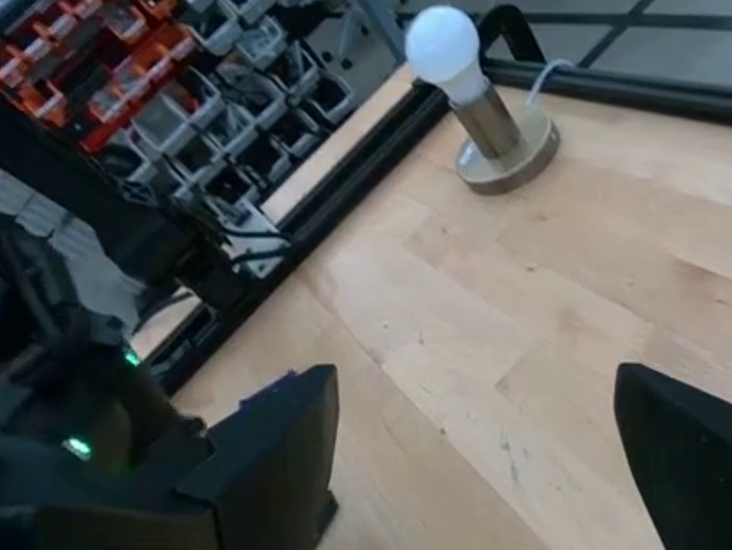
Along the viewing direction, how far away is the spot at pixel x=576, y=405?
13.2 inches
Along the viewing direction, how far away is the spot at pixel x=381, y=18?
103.2 inches
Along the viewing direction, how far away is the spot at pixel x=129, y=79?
80.2 inches
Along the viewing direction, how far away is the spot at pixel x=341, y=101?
91.1 inches
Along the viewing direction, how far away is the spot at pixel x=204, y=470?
2.6 inches
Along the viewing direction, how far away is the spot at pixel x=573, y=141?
19.1 inches
